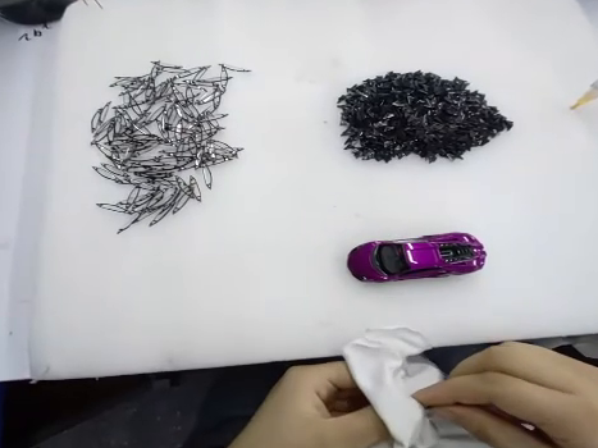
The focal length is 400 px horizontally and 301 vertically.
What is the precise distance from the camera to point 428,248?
23.4 centimetres

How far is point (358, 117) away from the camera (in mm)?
278

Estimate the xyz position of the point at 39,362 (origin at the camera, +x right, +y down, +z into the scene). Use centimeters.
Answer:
(-15.2, 10.7, 22.8)

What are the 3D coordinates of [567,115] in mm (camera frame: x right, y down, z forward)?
(182, -98, 285)

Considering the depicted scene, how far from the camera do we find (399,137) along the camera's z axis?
27.1 cm

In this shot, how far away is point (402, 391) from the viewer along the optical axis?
0.675ft

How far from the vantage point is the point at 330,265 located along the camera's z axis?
244 millimetres

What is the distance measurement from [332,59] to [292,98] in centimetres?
5.6

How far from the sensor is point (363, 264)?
235 millimetres

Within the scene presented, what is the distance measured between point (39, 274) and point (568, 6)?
0.461 meters

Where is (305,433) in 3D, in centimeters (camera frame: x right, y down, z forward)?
(0.3, 13.8, 20.0)

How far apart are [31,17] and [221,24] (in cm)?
17.6

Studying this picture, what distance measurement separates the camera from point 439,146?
27.1 cm

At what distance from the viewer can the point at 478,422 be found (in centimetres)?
18.8

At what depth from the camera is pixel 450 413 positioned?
195mm
